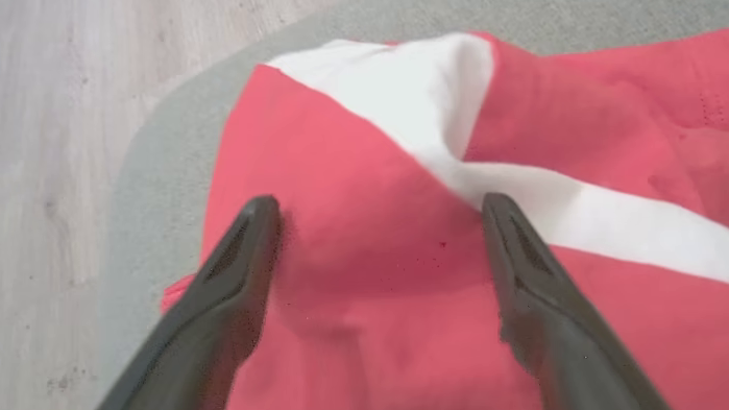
**How much distance separates the camera from the point at (511, 91)?**
about 12.6cm

**Camera distance of the point at (718, 62)?**
about 18.6cm

**Which object lies further away from the lens, the point at (167, 162) or the point at (676, 67)?**
the point at (167, 162)

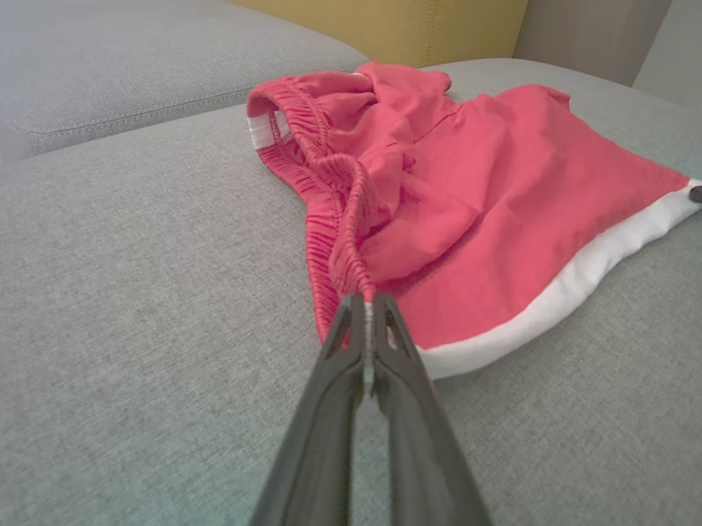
**How much distance separates the camera from the point at (640, 294)?**
about 17.1cm

**Camera distance of the garment at pixel (485, 211)?**
about 18.8cm

**Which object lies further away from the lens, the point at (561, 325) or the point at (680, 253)?**
the point at (680, 253)

